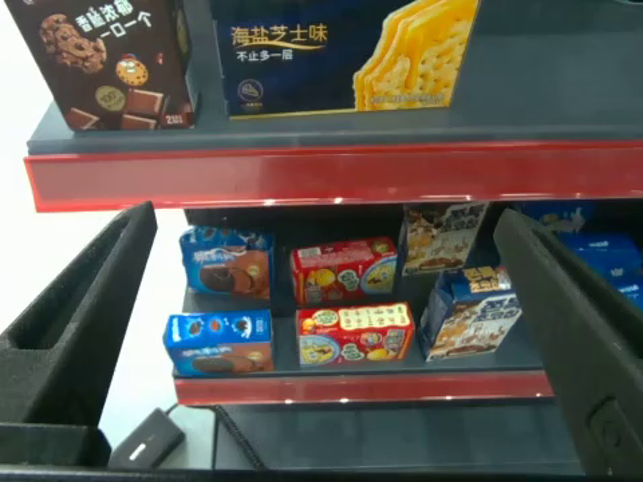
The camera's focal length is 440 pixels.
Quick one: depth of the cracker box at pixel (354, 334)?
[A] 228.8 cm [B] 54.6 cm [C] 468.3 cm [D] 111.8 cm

B

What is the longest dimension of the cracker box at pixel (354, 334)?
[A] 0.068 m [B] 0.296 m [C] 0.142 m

C

